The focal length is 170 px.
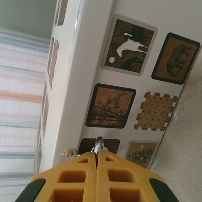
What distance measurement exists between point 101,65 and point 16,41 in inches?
29.16

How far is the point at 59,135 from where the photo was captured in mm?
93

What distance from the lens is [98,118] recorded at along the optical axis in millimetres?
99

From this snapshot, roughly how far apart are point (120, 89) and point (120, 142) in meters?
0.04

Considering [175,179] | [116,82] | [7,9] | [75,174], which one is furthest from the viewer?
[7,9]

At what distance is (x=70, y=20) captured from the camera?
89mm

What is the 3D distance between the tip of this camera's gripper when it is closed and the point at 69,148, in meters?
0.02

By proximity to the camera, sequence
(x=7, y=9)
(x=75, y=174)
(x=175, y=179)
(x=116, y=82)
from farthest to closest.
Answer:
1. (x=7, y=9)
2. (x=175, y=179)
3. (x=116, y=82)
4. (x=75, y=174)

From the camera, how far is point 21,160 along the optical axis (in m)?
0.62

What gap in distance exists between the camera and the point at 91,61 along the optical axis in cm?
8.3

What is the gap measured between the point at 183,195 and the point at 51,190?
0.10 meters

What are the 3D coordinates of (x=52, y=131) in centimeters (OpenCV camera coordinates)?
(-3.2, 2.0, 10.7)

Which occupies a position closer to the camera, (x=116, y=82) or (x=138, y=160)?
(x=116, y=82)

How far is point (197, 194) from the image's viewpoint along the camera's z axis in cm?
10.2

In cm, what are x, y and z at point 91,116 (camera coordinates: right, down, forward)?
(-0.5, 0.9, 9.6)

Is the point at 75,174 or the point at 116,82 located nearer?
the point at 75,174

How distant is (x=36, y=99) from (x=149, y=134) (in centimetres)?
64.2

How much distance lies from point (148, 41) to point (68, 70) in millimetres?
46

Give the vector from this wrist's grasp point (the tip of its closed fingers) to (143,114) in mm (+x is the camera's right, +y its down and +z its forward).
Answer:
(30, -24, 18)

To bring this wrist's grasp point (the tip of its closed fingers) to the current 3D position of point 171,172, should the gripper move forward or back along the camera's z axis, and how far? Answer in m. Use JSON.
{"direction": "forward", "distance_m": 0.027}

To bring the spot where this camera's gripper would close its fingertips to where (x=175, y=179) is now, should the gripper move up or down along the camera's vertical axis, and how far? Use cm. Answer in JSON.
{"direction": "down", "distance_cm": 2.2}

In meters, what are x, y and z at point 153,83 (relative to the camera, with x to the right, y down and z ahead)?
(0.033, -0.011, 0.104)

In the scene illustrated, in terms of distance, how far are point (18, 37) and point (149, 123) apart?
28.99 inches

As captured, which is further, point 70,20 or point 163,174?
point 163,174

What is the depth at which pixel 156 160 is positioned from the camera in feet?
0.45

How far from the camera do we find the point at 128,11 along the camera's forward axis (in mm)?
80

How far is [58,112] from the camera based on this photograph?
94 mm
